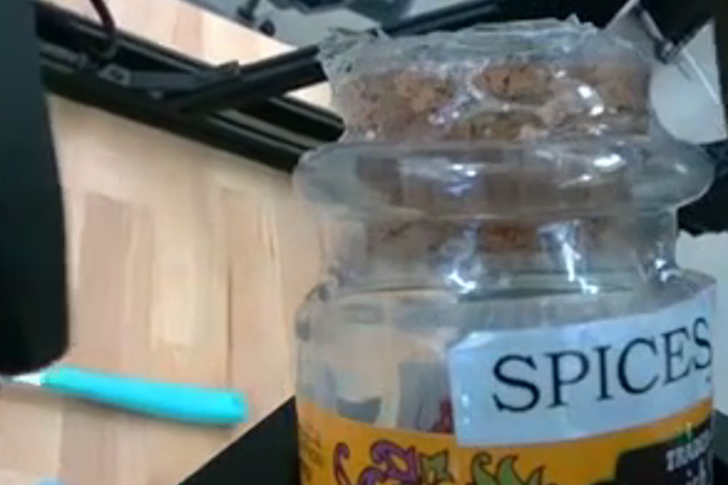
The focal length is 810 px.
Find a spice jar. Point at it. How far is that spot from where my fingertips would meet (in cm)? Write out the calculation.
Where the fingertips would meet: at (479, 422), depth: about 11.0 cm
Spice jar: at (505, 319), depth: about 6.2 cm
Forward = object depth - fingertip depth = 6.2 - 11.0 = -4.8 cm
Right of the fingertips: about -0.2 cm
Down from the fingertips: about -1.6 cm
Total distance = sqrt(forward^2 + right^2 + down^2) = sqrt((-4.8)^2 + (-0.2)^2 + (-1.6)^2) = 5.1 cm
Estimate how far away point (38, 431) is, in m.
0.40
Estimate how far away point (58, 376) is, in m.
0.41
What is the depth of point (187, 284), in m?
0.51
